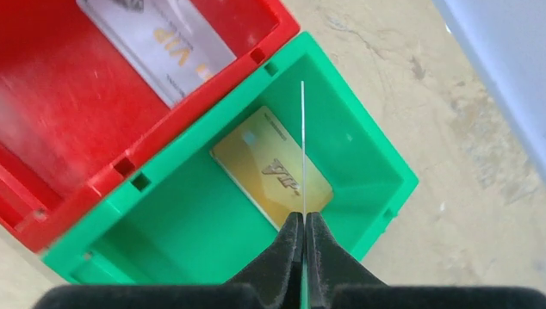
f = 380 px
Is pixel [321, 132] nearer the camera than pixel [197, 96], or is it the reverse?

Pixel [197, 96]

Verify: pixel [523, 39] has smaller depth from the camera than pixel [233, 202]. (Y/N)

N

Estimate depth: pixel [480, 209]. Give it in millimeters.

About 363mm

How far into the scene is pixel [405, 194], counting from the camera? Give it in millimeters.

About 230mm

Quick one: depth of pixel [270, 128]? Give it in millimeters.

About 279mm

How far is pixel [480, 209] to pixel [197, 96]? Give it in millimeters.

About 315mm

What distance separates pixel [321, 132] from pixel [233, 202]? Give it in millimeters.

About 78mm

